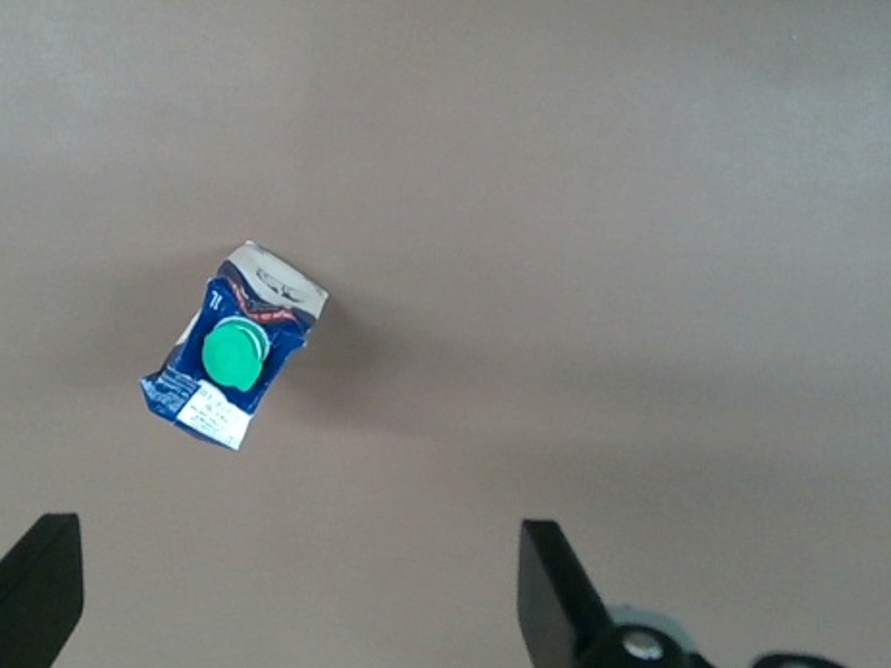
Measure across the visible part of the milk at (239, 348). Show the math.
Physical span ≈ 5.2 cm
Opposite edges: (193, 320), (278, 373)
Apparent span = √((278 − 193)² + (373 − 320)²) = 100 px
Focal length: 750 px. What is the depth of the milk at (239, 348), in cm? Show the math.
Distance = focal length × physical span ÷ apparent span = 750 × 5.2 ÷ 100 = 39.0 cm
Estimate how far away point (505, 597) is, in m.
0.597
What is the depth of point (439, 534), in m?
0.592
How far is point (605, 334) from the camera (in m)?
0.571
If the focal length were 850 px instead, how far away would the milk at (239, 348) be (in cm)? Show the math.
Distance = focal length × physical span ÷ apparent span = 850 × 5.2 ÷ 100 = 44.2 cm
